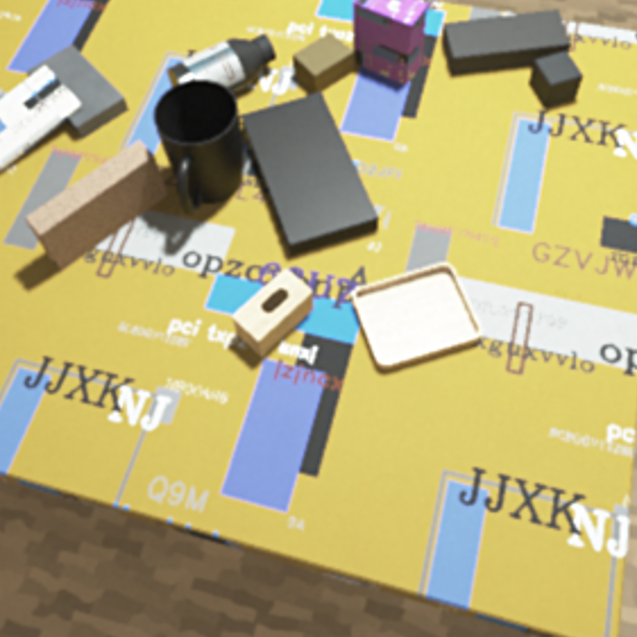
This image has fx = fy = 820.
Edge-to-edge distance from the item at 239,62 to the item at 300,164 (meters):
0.033
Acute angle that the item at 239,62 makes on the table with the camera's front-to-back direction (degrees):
61
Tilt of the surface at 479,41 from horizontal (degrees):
1
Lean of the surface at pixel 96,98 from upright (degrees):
89
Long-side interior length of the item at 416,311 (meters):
0.089
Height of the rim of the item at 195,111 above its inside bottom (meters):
0.096
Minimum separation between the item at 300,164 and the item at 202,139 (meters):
0.012
